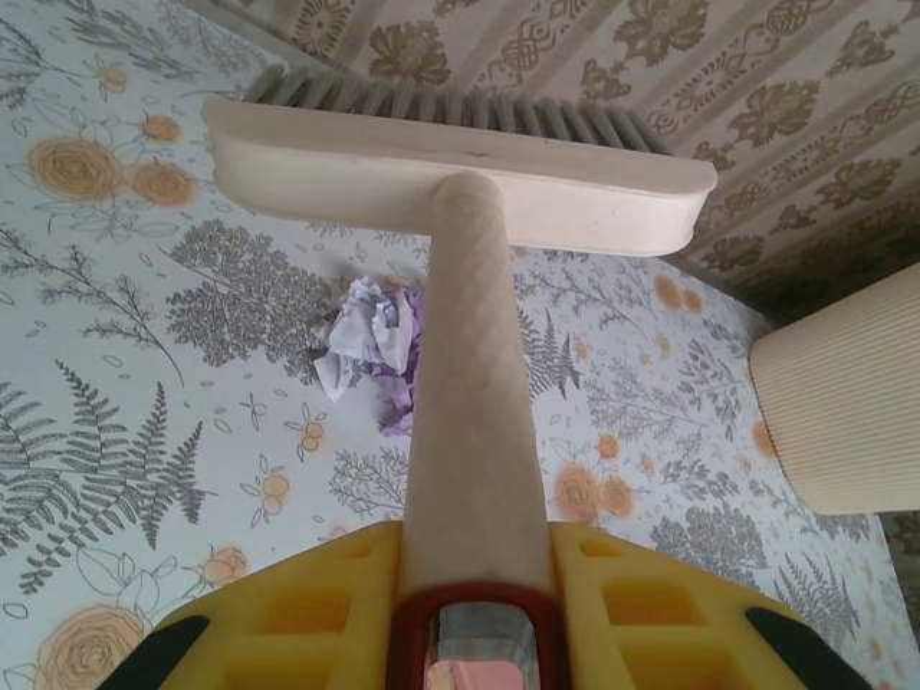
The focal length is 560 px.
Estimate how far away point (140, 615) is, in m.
0.240
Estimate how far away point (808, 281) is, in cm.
68.1
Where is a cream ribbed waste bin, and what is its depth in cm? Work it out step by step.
Pixel: (835, 374)
Opposite edges: (835, 304), (835, 512)
Apparent size = 512 - 304 = 208 px
Physical size ≈ 20.8 cm
Depth = focal length * physical size / apparent size = 560 * 20.8 / 208 = 56.0 cm
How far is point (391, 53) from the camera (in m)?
0.443
